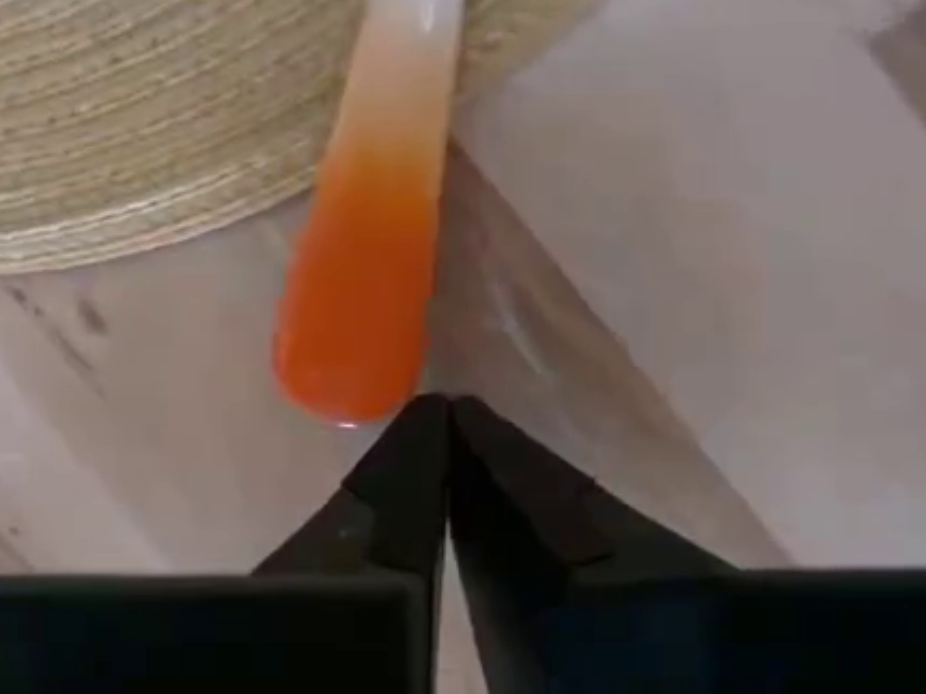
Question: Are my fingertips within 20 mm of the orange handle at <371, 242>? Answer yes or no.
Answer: No.

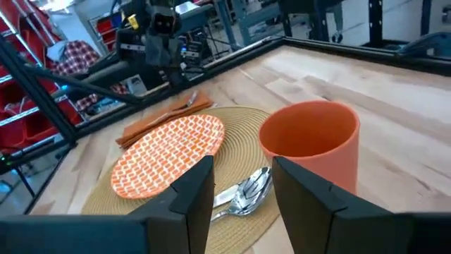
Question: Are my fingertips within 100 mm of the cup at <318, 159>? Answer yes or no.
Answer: Yes.

